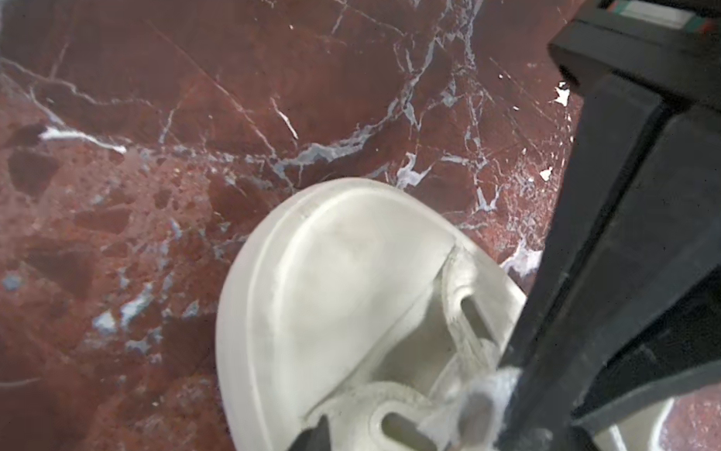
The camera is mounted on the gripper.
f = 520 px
Prompt: distance camera point (38, 329)
a. 187 millimetres b. 638 millimetres c. 346 millimetres
Response: a. 187 millimetres

Prompt: How far is point (2, 10) from me, looking through this camera?
a. 440 millimetres b. 108 millimetres c. 218 millimetres d. 53 millimetres
Response: c. 218 millimetres

Prompt: Depth to point (375, 95), please.
a. 454 millimetres b. 242 millimetres
Response: b. 242 millimetres

Prompt: If I'm looking through this camera, how far away is point (447, 154)?
a. 121 millimetres b. 477 millimetres c. 240 millimetres d. 61 millimetres
Response: c. 240 millimetres

